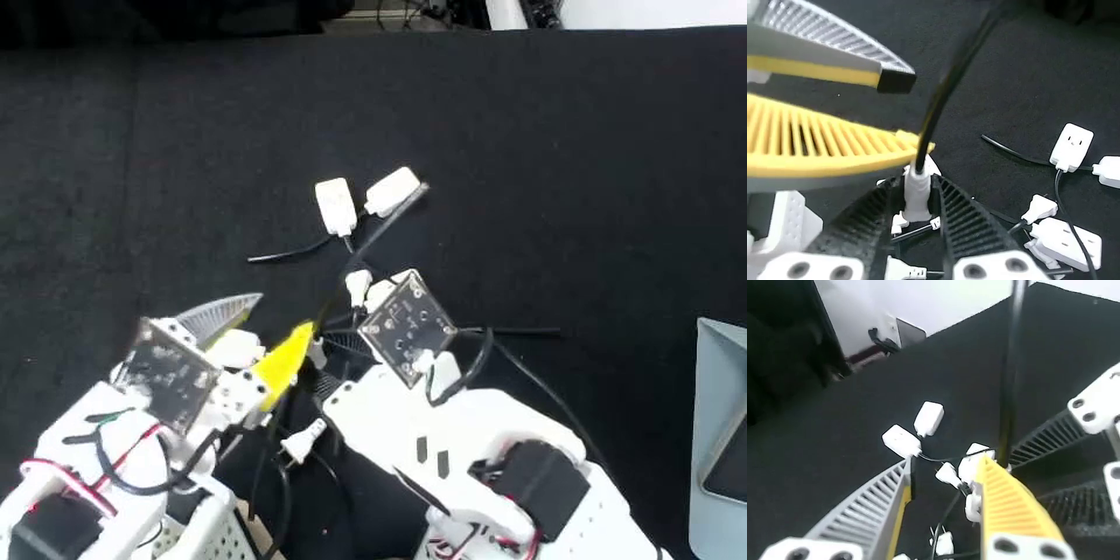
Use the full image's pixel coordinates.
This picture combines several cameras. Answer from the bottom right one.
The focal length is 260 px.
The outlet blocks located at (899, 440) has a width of 1.3 inches.
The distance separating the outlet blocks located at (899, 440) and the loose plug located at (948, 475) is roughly 3.2 inches.
